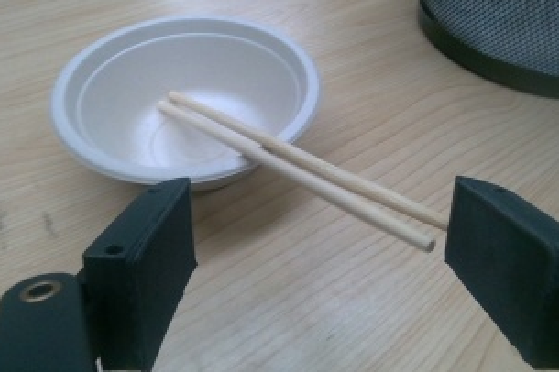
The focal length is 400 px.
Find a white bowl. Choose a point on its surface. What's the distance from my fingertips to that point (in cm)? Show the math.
Where the fingertips would meet: pixel (314, 207), depth ≈ 11.4 cm
White bowl: pixel (222, 59), depth ≈ 23.5 cm
Forward = object depth - fingertip depth = 23.5 - 11.4 = 12.1 cm
Right of the fingertips ≈ -4.4 cm
Down from the fingertips ≈ -8.0 cm
Distance = sqrt(forward^2 + right^2 + down^2) = sqrt(12.1^2 + (-4.4)^2 + (-8.0)^2) = 15.2 cm
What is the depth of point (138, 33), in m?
0.223
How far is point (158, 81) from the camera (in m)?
0.230
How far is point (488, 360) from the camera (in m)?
0.161
